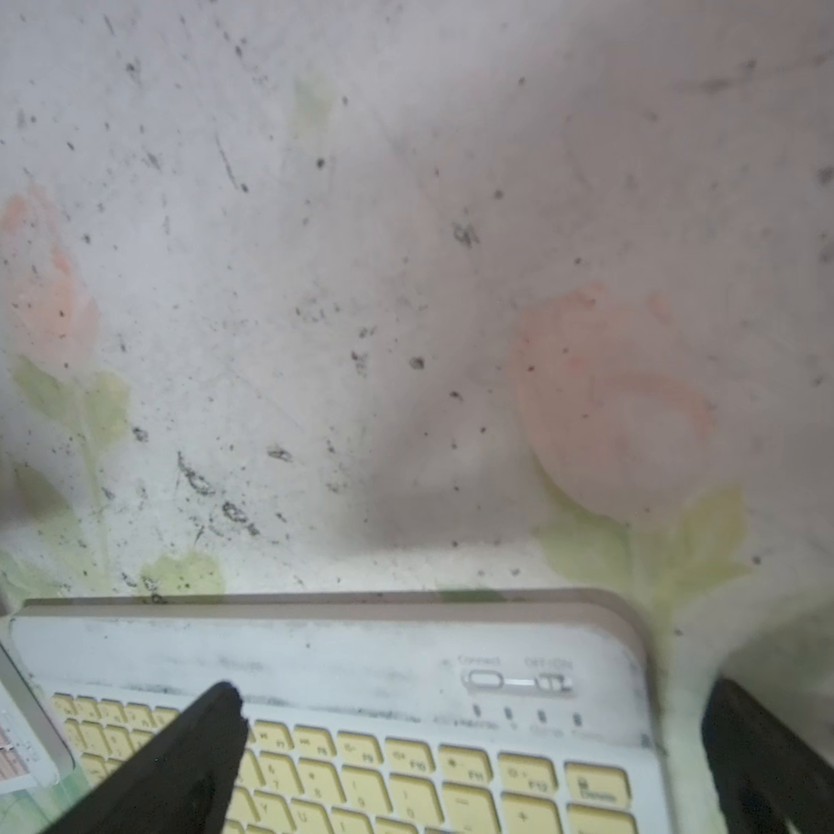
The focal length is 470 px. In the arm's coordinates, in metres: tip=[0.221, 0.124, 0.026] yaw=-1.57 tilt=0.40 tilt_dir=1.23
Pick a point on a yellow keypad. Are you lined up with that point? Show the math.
Yellow keypad: pixel (365, 649)
Going straight down, the gripper lands at: (499, 648)
Error right in the image ≈ -0.037 m
Error up in the image ≈ -0.012 m
Image right, in the arm's axes = (cos(yaw), sin(yaw)) = (cos(-1.57), sin(-1.57)) = (0.001, -1.000)
Image up, in the arm's axes = (-sin(yaw), cos(yaw)) = (1.000, 0.001)
Move = error right · image right + error up · image up = -0.037 · (0.001, -1.000) + (-0.012) · (1.000, 0.001) = (-0.012, 0.037) m
Target = tip + move = (0.221, 0.124) + (-0.012, 0.037) = (0.209, 0.161) m
Distance to move = √((-0.012)² + 0.037²) = 0.039 m
Lined up (within 0.02 m)? 0.039 ≥ 0.02, so no
